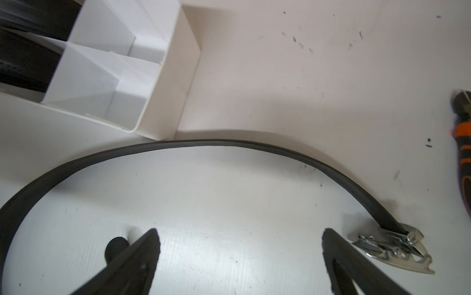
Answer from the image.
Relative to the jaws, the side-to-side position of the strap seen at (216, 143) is 1.2 in left.
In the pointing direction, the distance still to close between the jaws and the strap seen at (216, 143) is 6.2 in.
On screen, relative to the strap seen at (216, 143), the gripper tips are lower.
